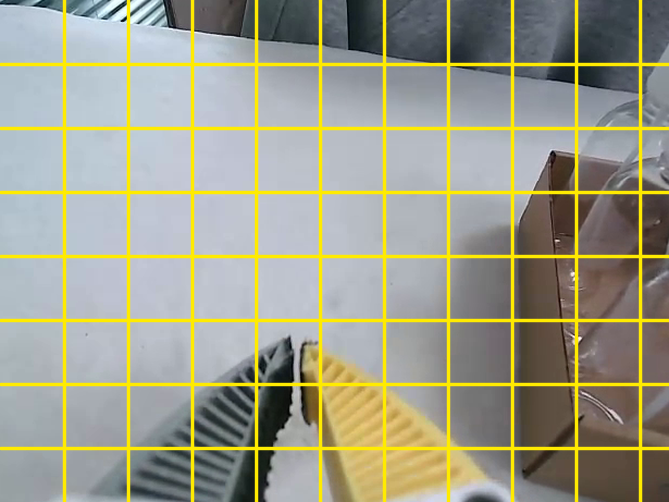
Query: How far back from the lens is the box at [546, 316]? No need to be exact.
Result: 218 mm.
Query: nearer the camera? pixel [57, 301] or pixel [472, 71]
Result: Pixel [57, 301].
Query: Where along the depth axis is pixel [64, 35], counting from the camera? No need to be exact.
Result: 446 mm.
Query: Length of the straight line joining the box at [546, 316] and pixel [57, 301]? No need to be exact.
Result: 232 mm.
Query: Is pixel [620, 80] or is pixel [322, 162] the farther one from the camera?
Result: Pixel [620, 80].
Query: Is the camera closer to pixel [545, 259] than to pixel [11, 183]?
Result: Yes.
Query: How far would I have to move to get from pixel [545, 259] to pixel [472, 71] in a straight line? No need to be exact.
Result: 250 mm.
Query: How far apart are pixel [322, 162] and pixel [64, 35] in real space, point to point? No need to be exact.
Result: 297 mm.
